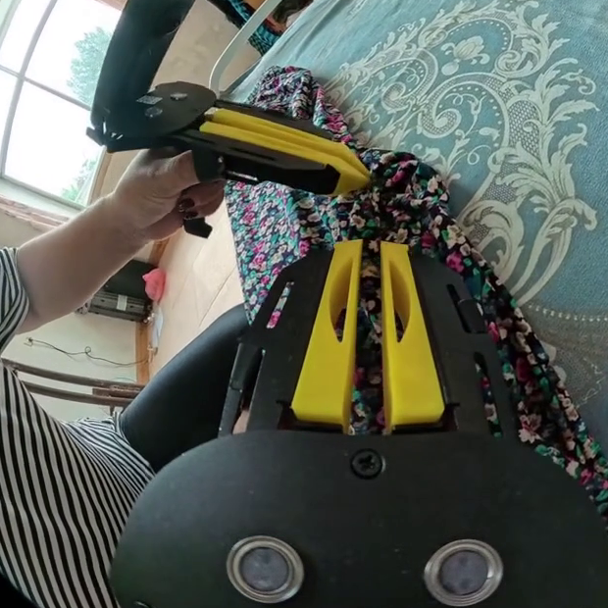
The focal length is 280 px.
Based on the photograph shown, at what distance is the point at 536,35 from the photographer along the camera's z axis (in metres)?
0.109

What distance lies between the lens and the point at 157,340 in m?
3.242

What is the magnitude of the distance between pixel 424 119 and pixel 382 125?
52 millimetres

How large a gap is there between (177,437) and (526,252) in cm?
46.4

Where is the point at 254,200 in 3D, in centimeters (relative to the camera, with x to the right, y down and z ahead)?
(-7.8, -14.9, 39.1)

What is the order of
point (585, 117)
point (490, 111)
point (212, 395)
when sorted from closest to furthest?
point (585, 117) < point (490, 111) < point (212, 395)

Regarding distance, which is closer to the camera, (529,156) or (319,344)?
(319,344)

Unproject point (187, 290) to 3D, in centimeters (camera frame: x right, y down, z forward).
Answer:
(-110.9, -9.6, 255.9)

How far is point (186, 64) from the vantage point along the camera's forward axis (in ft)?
6.699

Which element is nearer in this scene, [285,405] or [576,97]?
[285,405]

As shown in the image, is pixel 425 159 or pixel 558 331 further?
pixel 425 159

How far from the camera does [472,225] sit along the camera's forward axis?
0.559 feet

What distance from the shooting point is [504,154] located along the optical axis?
0.495ft

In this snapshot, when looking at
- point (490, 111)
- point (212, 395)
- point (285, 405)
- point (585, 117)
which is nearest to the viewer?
point (285, 405)

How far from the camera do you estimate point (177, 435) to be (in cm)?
36.9

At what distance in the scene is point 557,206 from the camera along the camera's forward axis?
0.122 m

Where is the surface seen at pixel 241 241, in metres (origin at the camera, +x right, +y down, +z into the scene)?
(-0.088, -0.083, 0.376)

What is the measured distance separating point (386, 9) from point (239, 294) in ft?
5.310

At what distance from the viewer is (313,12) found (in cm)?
46.1

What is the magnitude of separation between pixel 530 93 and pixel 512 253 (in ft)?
0.483

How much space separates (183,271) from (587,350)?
301.2 cm

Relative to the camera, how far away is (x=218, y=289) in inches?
79.30

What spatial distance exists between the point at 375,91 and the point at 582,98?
0.239 metres
